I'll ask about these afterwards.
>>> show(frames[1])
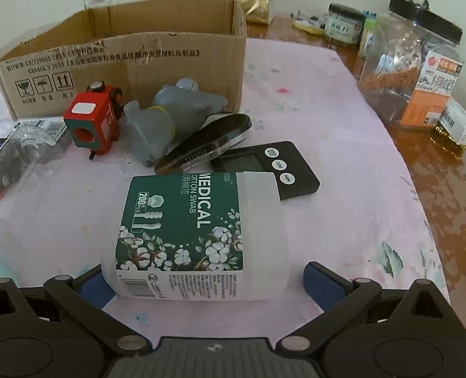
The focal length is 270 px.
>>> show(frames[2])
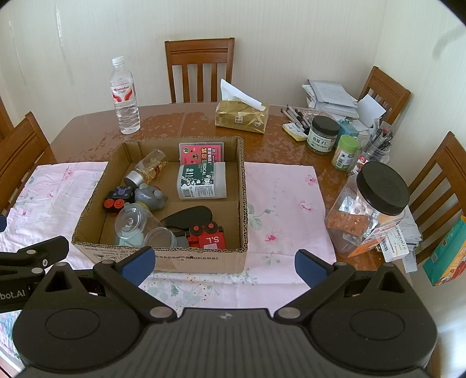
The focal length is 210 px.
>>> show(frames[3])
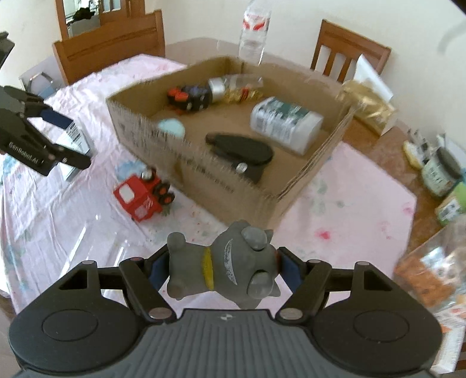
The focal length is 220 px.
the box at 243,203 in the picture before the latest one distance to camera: 0.300 meters.
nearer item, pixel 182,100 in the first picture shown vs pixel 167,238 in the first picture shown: Pixel 167,238 in the first picture shown.
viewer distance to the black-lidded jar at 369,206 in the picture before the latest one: 0.246 meters.
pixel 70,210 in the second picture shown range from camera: 0.376 meters.
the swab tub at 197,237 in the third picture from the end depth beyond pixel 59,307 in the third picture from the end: 0.050 meters.
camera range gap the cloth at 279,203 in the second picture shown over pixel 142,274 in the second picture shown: 0.285 meters.
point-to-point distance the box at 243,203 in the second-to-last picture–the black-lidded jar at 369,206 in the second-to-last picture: 0.179 meters.
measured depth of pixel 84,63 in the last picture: 0.486 meters.
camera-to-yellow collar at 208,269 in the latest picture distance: 0.110 meters.
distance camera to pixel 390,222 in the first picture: 0.181 meters.
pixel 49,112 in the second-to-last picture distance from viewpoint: 1.203 meters.
